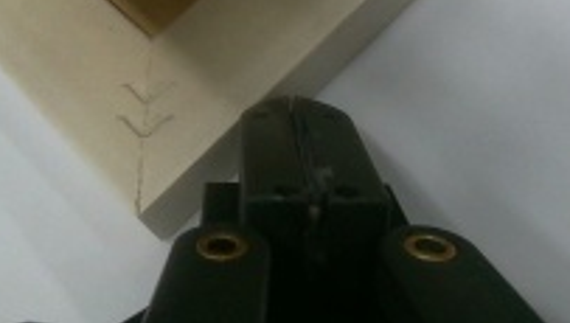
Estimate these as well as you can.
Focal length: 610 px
- Say the depth of the surface at (307, 158). No need to be exact.
- 9 centimeters
- is the surface at (279, 276) further away than 10 centimeters from cam
Reply YES or NO.
- NO
- From the surface at (307, 158), how far is the surface at (548, 175)? No need to be exact.
- 6 centimeters
- Calculate the distance from the surface at (475, 301) to the surface at (506, 231). No need to be exact.
- 6 centimeters
- From where this photo was taken, how far away is the surface at (475, 301)? No need to be exact.
- 7 centimeters
- Please report the distance between the lens and the surface at (60, 223). No need to be exact.
- 13 centimeters
- dist the surface at (279, 276) to the surface at (515, 186)? No need to be exact.
- 6 centimeters
